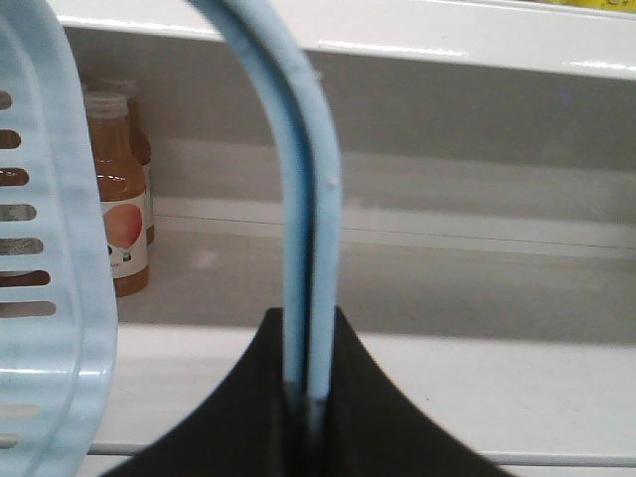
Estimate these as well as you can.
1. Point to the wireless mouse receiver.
I can't tell, because I don't see any wireless mouse receiver.
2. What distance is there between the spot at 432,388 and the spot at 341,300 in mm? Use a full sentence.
As the crow flies, the spot at 432,388 to the spot at 341,300 is 140 mm.
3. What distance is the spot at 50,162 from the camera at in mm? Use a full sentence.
The camera sees the spot at 50,162 at a depth of 222 mm.
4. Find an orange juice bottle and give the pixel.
114,199
